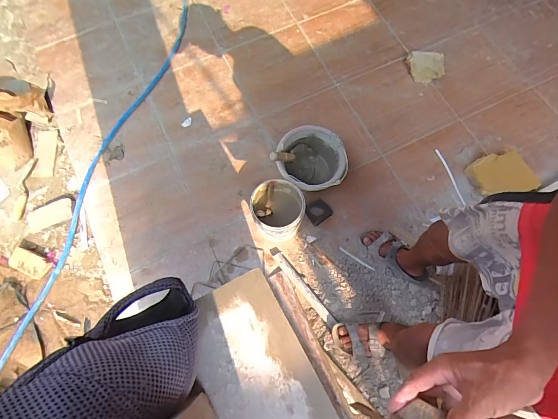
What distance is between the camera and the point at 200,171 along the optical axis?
125.6 cm

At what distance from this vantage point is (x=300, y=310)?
1073 mm

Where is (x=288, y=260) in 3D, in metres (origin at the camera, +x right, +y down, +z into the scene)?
(0.035, 0.185, 1.160)

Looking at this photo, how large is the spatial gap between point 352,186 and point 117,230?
896mm

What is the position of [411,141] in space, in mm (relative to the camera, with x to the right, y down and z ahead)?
(527, -271, 1285)

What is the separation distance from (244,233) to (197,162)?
1.104ft

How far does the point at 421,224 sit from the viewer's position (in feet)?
3.870

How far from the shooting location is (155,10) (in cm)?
140.1

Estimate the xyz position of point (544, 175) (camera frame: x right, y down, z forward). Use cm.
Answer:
(104.8, -13.5, 127.0)

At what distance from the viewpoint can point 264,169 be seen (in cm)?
126.7

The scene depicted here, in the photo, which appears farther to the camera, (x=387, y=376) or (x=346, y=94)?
(x=346, y=94)

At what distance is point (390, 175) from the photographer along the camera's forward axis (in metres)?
1.261

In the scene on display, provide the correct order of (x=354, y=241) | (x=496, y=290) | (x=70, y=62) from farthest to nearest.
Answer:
(x=70, y=62), (x=354, y=241), (x=496, y=290)

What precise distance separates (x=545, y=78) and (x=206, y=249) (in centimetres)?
155.0

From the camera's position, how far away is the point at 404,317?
3.468 feet

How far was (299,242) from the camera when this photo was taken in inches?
46.29

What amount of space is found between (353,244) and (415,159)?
43.2cm

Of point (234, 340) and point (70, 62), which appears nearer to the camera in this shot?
point (234, 340)

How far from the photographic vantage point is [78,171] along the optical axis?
1.247 m

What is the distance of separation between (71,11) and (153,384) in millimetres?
1762

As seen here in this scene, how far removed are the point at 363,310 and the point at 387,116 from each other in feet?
2.541

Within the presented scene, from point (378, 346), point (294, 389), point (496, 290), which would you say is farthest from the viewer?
point (378, 346)

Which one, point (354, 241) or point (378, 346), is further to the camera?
point (354, 241)
